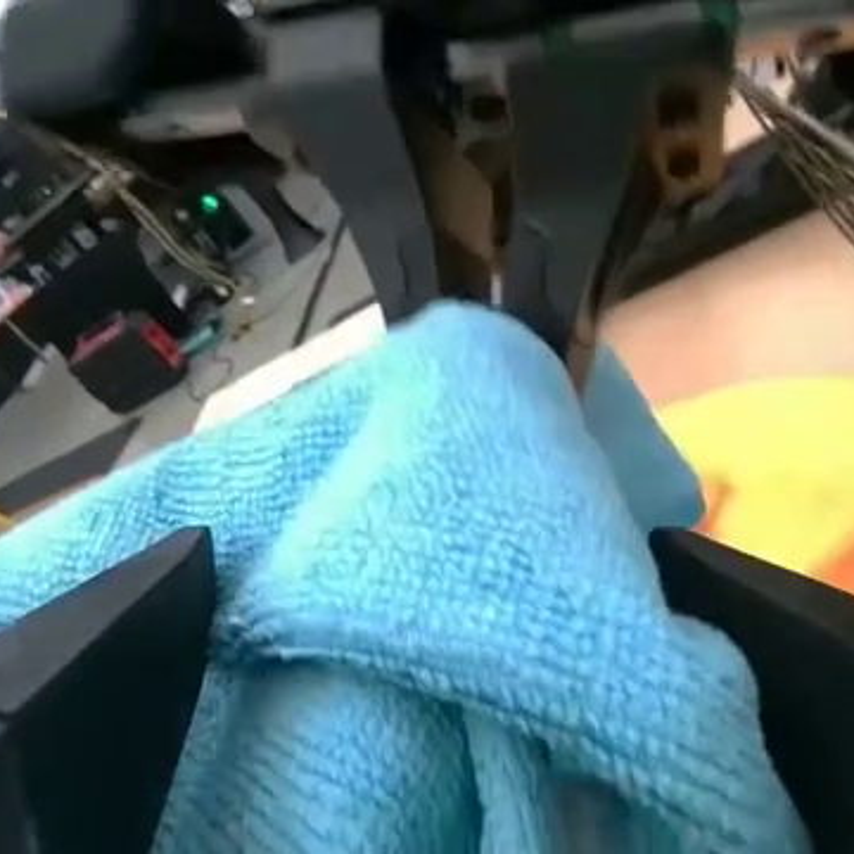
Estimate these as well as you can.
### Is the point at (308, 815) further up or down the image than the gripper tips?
Down.

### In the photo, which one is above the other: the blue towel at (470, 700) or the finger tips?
The finger tips.

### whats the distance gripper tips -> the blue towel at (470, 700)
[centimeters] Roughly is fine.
3 centimeters.

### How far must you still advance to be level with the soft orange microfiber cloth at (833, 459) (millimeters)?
125 millimeters.

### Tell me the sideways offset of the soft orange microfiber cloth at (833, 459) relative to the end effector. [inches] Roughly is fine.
Right: 5 inches.

